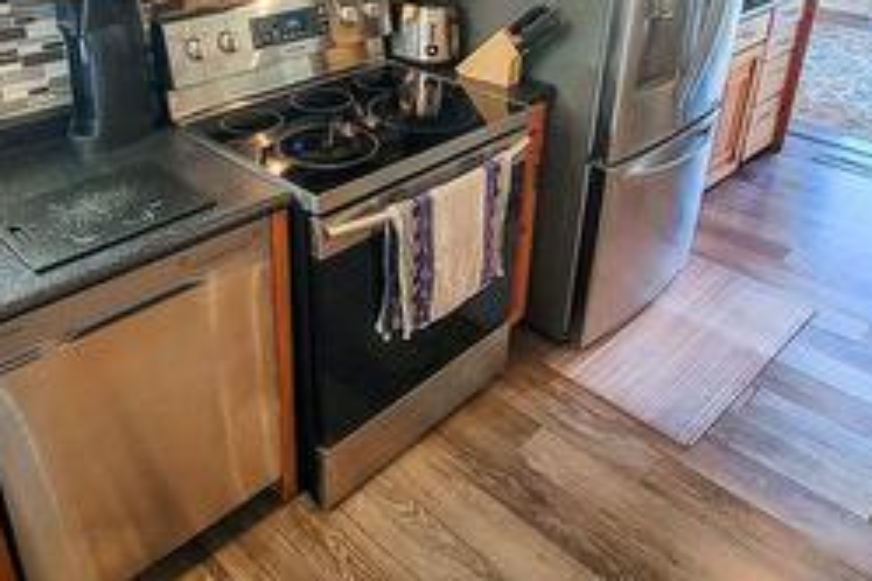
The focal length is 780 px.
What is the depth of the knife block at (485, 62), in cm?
218.2
